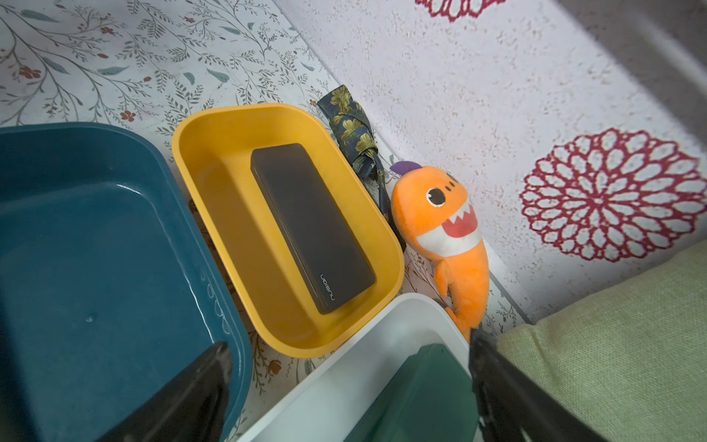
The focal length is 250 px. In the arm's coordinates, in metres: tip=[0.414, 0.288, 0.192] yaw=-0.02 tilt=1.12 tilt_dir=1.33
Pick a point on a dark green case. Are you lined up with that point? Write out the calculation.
Dark green case: at (417, 398)
Where the gripper would land if it went straight down: (274, 382)
Gap right in the picture ~ 0.119 m
Gap up in the picture ~ -0.011 m
Picture right, in the arm's axes = (cos(yaw), sin(yaw)) = (cos(-0.02), sin(-0.02)) = (1.000, -0.020)
Picture up, in the arm's axes = (-sin(yaw), cos(yaw)) = (0.020, 1.000)
Move = gap right * picture right + gap up * picture up = 0.119 * (1.000, -0.020) + (-0.011) * (0.020, 1.000) = (0.119, -0.013) m
New position = tip + move = (0.414, 0.288) + (0.119, -0.013) = (0.533, 0.275) m
Length of the move = sqrt(0.119**2 + (-0.013)**2) = 0.120 m
Lined up (within 0.02 m)? 0.120 >= 0.02, so no
